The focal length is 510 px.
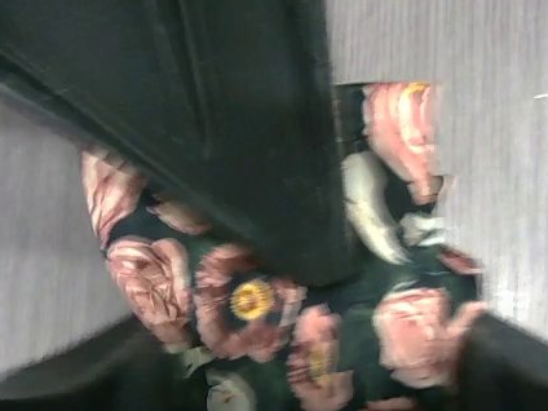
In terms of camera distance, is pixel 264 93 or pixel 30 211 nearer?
pixel 264 93

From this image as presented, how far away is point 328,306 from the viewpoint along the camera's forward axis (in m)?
0.09

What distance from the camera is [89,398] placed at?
0.06 metres

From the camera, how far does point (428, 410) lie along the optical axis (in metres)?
0.09

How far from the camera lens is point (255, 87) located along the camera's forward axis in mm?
83

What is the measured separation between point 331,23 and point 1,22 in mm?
107

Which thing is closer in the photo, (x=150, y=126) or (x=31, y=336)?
(x=150, y=126)

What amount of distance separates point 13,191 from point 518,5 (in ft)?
0.56

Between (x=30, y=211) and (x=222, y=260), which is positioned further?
(x=30, y=211)

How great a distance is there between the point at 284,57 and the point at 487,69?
102 millimetres

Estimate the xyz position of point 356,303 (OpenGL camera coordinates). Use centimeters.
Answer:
(1.5, -1.8, -9.4)

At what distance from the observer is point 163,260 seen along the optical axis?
0.318 feet

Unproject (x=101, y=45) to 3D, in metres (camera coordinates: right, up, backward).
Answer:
(-0.026, 0.024, -0.079)

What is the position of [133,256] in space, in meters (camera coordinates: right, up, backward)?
(-0.026, -0.010, -0.097)

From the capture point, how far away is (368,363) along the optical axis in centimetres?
9.3

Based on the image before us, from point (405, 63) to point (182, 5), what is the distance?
0.327ft

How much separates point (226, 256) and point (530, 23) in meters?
0.13

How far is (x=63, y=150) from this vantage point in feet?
0.55

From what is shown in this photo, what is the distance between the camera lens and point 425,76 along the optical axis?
158 mm

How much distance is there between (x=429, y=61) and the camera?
158 millimetres

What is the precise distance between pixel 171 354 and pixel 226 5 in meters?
0.06
